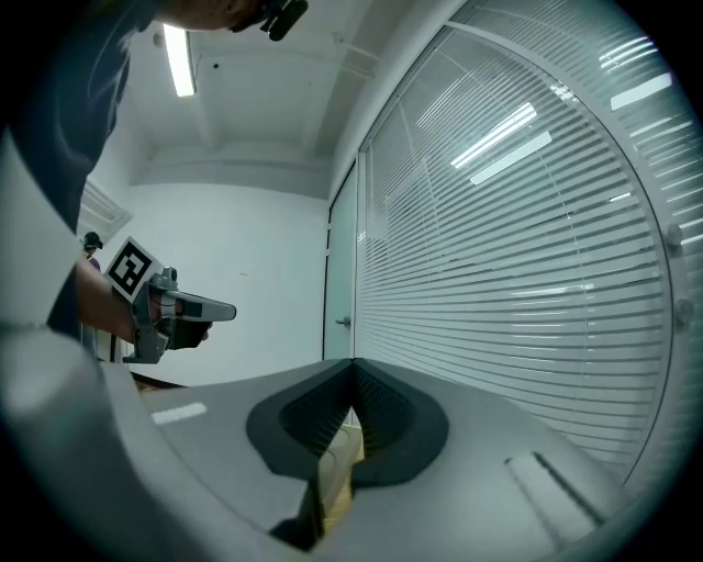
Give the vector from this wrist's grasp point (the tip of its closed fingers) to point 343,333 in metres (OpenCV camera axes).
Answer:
(-0.063, 0.365, 1.110)

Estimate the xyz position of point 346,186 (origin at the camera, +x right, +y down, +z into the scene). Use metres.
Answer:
(-0.057, -0.893, 1.487)

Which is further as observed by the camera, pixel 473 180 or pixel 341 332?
pixel 341 332

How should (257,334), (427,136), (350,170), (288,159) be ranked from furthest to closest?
(288,159) → (257,334) → (350,170) → (427,136)

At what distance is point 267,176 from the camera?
1.89 meters

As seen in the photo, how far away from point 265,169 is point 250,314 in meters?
1.92

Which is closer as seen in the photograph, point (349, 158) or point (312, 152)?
point (349, 158)

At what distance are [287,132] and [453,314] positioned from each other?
294.0cm

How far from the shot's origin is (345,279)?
4.118 ft

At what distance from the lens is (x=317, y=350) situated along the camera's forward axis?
1.79 metres

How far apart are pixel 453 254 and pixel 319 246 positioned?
1.73 m

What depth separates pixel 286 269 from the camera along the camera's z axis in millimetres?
1819

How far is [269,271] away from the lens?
1.75 m

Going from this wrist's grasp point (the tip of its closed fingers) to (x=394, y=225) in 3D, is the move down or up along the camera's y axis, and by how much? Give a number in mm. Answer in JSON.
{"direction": "up", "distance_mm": 289}

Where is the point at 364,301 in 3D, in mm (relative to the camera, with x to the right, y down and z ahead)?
(65, 130, 912)

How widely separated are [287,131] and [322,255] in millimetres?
1960

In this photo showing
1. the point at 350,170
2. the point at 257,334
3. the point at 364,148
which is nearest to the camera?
the point at 364,148

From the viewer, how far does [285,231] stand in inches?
73.82

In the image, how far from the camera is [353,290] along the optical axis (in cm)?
101.6

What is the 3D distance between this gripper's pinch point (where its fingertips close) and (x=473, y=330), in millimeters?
403

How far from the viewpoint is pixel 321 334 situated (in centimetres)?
183.7

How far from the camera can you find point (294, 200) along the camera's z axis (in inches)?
77.61

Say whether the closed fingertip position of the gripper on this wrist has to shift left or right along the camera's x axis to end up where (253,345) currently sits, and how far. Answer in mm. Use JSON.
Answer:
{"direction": "left", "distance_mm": 1068}

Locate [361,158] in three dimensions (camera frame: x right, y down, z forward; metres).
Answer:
(0.074, -0.933, 1.130)

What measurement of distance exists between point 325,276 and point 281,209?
3.330ft

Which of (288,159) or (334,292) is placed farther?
(288,159)

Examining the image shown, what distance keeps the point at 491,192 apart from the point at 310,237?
1883 millimetres
